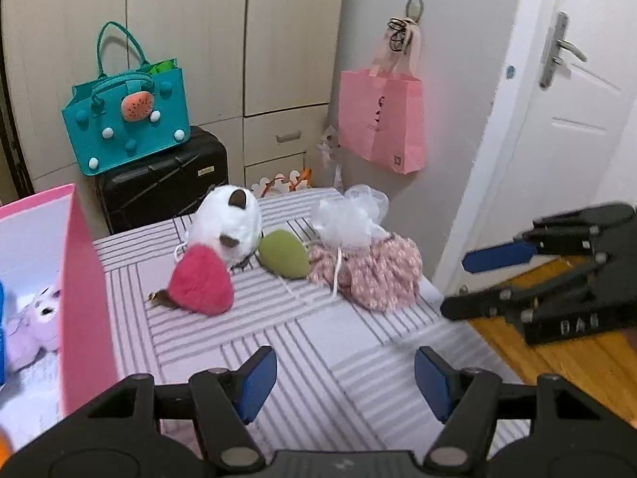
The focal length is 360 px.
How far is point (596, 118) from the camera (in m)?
0.94
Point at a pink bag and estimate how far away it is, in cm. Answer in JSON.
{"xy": [381, 97], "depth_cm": 92.1}
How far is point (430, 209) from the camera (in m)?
1.01
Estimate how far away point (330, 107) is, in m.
1.23
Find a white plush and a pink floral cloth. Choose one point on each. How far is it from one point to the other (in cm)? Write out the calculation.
White plush: pixel (217, 222), depth ≈ 31.4 cm
Pink floral cloth: pixel (381, 278), depth ≈ 32.6 cm
Gap across the image ≈ 16.0 cm
Depth gap = 32.6 − 31.4 = 1.2 cm
Total distance = √(gap across the image² + depth gap²) = √(16.0² + 1.2²) = 16.0 cm
